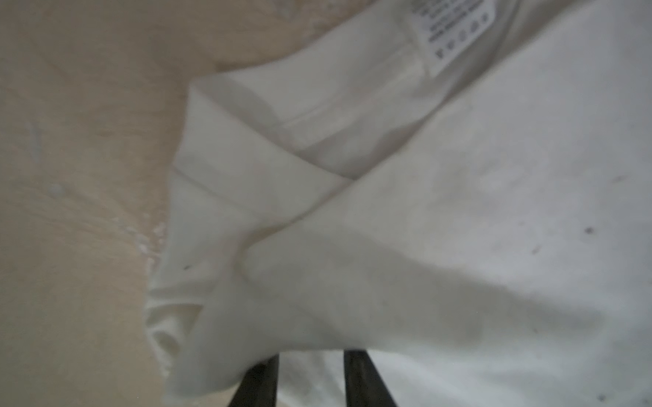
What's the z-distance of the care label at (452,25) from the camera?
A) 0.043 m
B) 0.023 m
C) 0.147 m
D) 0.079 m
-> D
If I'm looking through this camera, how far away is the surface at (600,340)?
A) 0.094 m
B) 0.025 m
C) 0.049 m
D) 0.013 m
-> A
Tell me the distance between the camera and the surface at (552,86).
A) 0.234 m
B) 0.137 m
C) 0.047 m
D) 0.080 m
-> D
